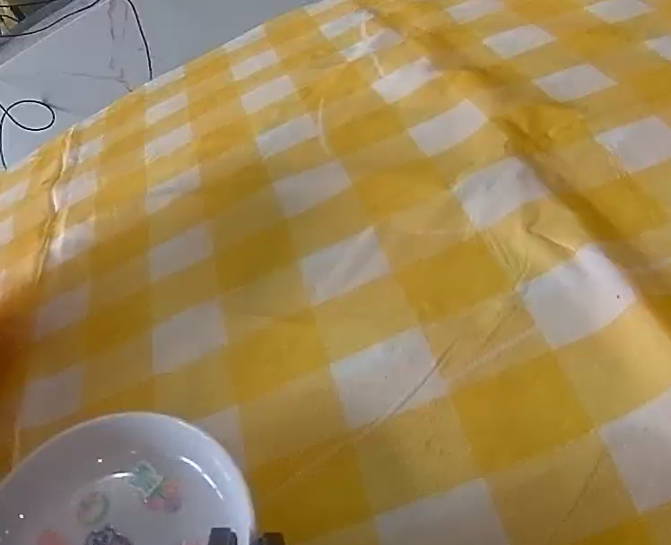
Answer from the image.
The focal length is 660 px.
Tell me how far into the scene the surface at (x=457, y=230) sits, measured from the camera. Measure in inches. 9.0 inches
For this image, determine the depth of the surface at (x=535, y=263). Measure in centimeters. 20.7 centimeters
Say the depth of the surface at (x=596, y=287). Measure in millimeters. 190 millimeters
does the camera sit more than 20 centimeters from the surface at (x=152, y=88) yes
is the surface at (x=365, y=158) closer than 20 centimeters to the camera no
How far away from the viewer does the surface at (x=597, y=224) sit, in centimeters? 20.8 centimeters
